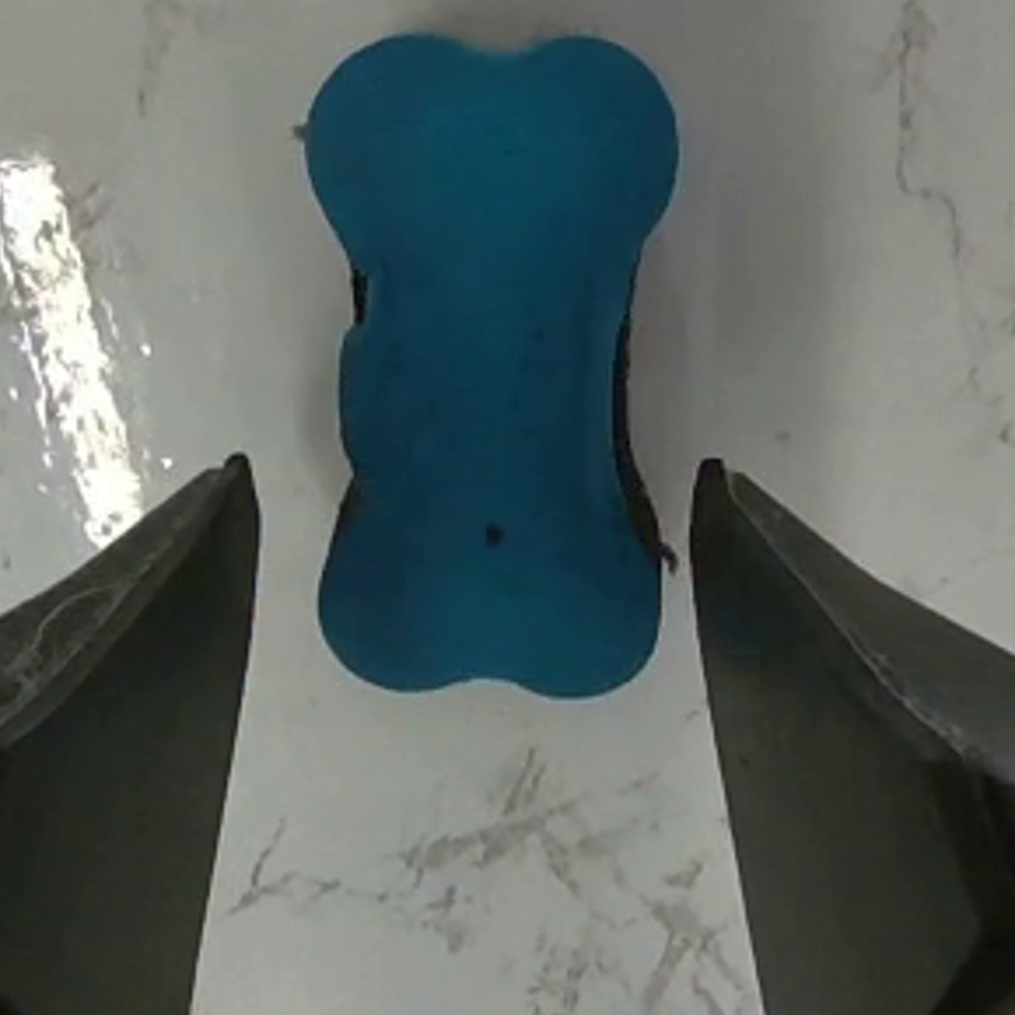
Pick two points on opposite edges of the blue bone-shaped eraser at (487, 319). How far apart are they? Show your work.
Real size: about 6.8 cm
Edges: (480, 675), (493, 53)
Apparent size = sqrt((493 - 480)^2 + (675 - 53)^2) = 622 px
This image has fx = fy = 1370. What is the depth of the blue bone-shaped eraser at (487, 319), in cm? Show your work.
Depth = focal length * real size / apparent size = 1370 * 6.8 / 622 = 15.0 cm
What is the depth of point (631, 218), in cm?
14.0
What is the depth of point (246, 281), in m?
0.165
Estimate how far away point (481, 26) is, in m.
0.156
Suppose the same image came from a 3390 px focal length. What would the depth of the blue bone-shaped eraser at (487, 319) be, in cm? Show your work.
Depth = focal length * real size / apparent size = 3390 * 6.8 / 622 = 37.1 cm
